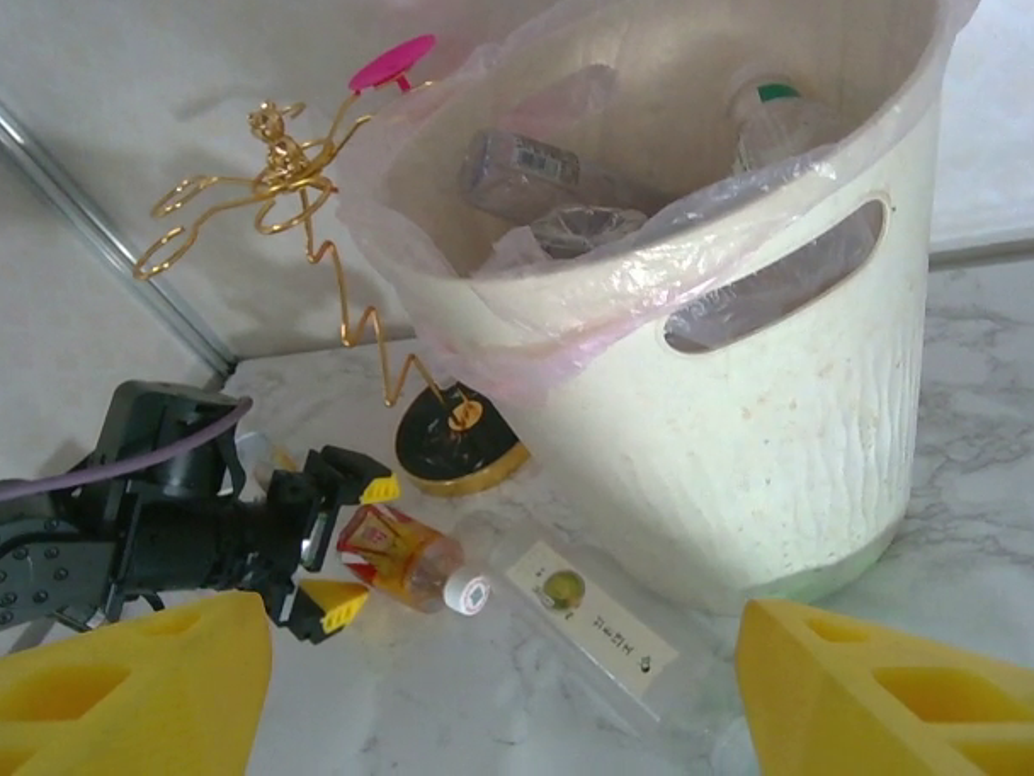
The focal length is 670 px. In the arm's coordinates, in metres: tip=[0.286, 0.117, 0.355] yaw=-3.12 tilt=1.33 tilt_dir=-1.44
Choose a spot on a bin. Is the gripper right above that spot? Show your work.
Bin: pixel (774, 419)
Where the gripper would land: below the image
Offset right in the image ≈ 0.059 m
Offset up in the image ≈ 0.156 m
Image right, in the arm's axes = (cos(yaw), sin(yaw)) = (cos(-3.12), sin(-3.12)) = (-1.000, -0.022)
Image up, in the arm's axes = (-sin(yaw), cos(yaw)) = (0.022, -1.000)
Move = offset right * image right + offset up * image up = 0.059 * (-1.000, -0.022) + 0.156 * (0.022, -1.000) = (-0.056, -0.157) m
Goal = tip + move = (0.286, 0.117) + (-0.056, -0.157) = (0.230, -0.040) m
Length of the move = sqrt((-0.056)^2 + (-0.157)^2) = 0.167 m
Lined up (within 0.02 m)? 0.167 >= 0.02, so no
